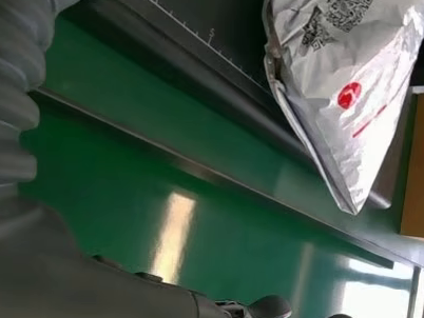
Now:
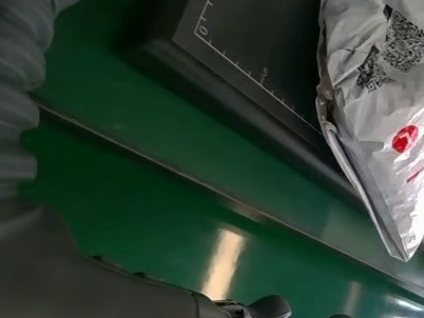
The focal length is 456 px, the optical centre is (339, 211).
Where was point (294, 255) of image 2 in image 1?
[248, 215]
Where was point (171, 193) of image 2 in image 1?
[123, 155]
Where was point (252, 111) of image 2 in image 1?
[202, 71]
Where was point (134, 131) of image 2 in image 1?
[85, 92]
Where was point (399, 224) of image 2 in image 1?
[347, 178]
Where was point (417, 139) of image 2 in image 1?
[360, 96]
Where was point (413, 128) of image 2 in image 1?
[357, 85]
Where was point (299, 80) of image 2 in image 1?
[246, 39]
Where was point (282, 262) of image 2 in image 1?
[237, 222]
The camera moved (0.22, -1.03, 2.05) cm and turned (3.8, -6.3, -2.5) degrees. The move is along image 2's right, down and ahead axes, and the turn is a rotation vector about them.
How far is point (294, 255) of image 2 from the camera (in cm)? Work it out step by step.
In image 1: (248, 215)
Lens distortion: small
Without the rotation = (248, 215) rotated by (-3.8, 6.3, 2.5) degrees = (298, 242)
Parallax in y = 242 - 255 = -13 px
Pixels from centre = 242 - 211 = 31 px
Depth = (focal length * move down - pixels from centre * move ahead) / parallax = (456 * (-1.03) - 31 * 2.05) / (-13) = (-469.68 - 63.55) / (-13) = -533.23 / (-13) = 41.0 cm
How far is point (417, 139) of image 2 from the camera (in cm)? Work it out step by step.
In image 1: (360, 96)
Lens distortion: small
Without the rotation = (360, 96) rotated by (-3.8, 6.3, 2.5) degrees = (414, 129)
Parallax in y = 129 - 139 = -10 px
Pixels from centre = 129 - 211 = -82 px
Depth = (focal length * move down - pixels from centre * move ahead) / parallax = (456 * (-1.03) - (-82) * 2.05) / (-10) = (-469.68 - (-168.1)) / (-10) = -301.58 / (-10) = 30.2 cm
